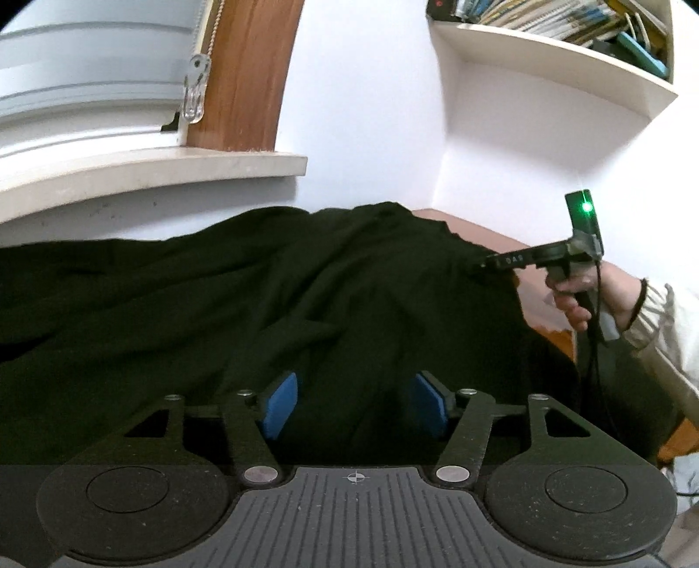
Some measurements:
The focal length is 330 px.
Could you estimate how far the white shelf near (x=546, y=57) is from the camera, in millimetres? 463 mm or so.
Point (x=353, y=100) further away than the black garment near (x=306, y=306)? yes
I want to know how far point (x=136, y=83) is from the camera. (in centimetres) That's 25.2 cm.
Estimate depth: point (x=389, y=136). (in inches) Estimated at 23.1 in.
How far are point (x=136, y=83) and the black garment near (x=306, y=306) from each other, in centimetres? Close to 32.8 cm.
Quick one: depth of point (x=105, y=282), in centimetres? Close to 20.1 cm.
